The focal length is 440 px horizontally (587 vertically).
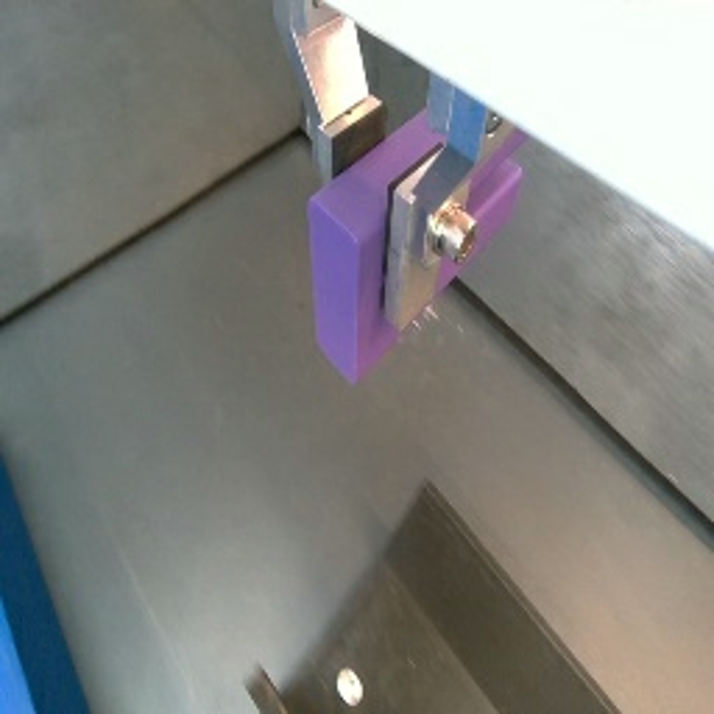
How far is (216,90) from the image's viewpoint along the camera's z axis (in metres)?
0.343

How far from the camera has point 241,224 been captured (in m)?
0.341

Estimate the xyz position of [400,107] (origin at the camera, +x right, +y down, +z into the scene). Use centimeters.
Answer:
(4.0, -14.8, 33.9)

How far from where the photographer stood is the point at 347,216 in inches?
4.88

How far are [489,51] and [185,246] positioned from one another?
0.295 metres

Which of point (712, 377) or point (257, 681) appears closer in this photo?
point (257, 681)

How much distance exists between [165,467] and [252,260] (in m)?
0.130

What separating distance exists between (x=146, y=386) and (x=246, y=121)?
0.187m

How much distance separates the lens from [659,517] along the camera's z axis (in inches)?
10.03

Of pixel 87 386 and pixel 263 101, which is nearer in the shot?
pixel 87 386

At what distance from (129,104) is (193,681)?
286mm

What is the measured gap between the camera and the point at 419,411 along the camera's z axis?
0.278 m

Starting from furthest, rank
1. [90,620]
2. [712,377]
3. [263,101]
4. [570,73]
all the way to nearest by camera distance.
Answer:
1. [263,101]
2. [712,377]
3. [90,620]
4. [570,73]

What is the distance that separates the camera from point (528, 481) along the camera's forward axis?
0.855 ft

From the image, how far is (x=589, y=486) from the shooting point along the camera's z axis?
0.261 metres

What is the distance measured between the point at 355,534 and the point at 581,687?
0.116 m

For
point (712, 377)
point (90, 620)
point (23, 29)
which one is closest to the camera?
point (90, 620)

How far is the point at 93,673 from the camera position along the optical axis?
206 mm

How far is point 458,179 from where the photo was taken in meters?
0.107

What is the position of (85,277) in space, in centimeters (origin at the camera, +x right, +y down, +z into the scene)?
(-18.9, -4.4, 31.0)

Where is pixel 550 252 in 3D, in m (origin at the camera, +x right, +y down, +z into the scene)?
(0.133, -0.053, 0.286)

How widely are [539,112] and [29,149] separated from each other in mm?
328

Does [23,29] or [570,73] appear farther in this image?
[23,29]
